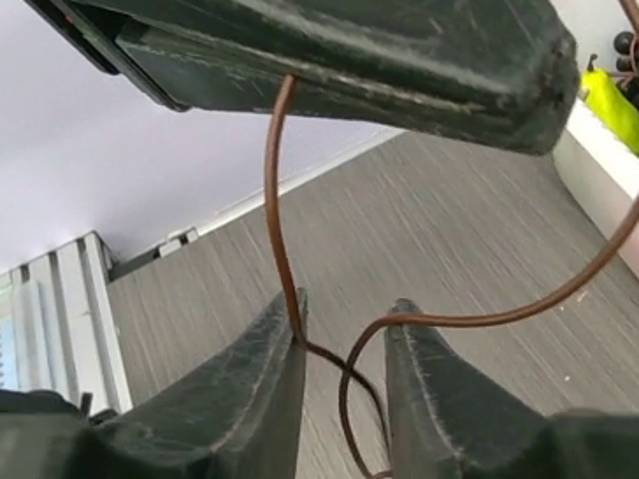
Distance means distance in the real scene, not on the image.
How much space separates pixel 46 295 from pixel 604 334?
0.485 meters

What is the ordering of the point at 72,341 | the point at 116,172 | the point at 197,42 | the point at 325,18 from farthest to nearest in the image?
the point at 116,172 > the point at 72,341 > the point at 197,42 > the point at 325,18

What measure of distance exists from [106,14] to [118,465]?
9.7cm

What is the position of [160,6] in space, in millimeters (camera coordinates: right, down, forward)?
(-23, -34, 100)

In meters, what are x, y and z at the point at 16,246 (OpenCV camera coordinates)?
(-0.288, 0.007, 0.669)

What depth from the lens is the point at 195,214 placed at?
718 mm

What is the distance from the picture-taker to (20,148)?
23.85 inches

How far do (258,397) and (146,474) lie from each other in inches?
1.89

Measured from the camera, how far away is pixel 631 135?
1.596ft

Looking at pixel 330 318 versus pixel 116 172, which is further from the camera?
pixel 116 172

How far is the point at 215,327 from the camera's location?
567 millimetres

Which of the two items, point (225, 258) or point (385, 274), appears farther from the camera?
point (225, 258)

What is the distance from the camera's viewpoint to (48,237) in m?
0.676

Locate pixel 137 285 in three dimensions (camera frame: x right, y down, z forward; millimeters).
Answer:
(-162, 41, 625)

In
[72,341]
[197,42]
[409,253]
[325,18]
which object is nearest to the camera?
[325,18]

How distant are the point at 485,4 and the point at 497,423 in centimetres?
5.0

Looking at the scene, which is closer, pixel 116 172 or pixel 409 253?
pixel 409 253

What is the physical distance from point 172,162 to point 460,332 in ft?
1.086

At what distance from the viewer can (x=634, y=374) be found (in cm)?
43.6

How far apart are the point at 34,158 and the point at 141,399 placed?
23.8 centimetres

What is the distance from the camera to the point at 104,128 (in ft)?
2.040

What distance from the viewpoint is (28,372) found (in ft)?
1.934

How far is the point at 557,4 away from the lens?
1.619 ft
